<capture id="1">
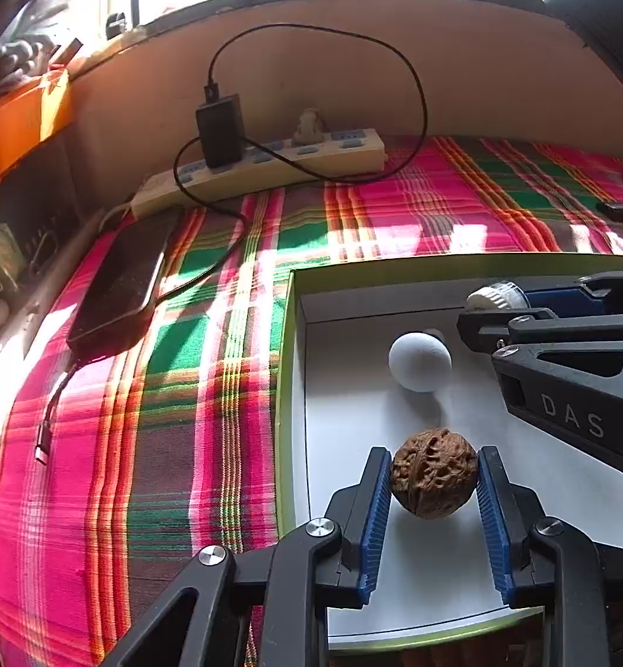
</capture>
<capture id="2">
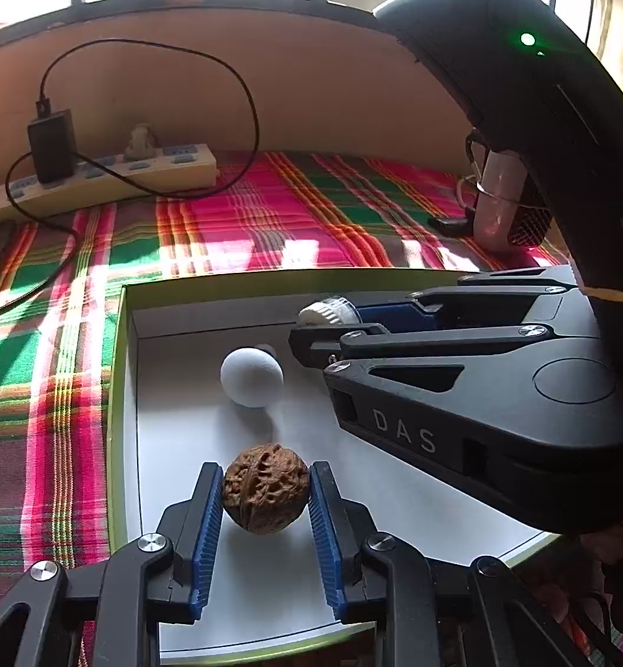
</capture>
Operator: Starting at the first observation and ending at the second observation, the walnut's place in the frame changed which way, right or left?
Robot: Left
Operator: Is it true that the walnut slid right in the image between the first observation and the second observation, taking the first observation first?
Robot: No
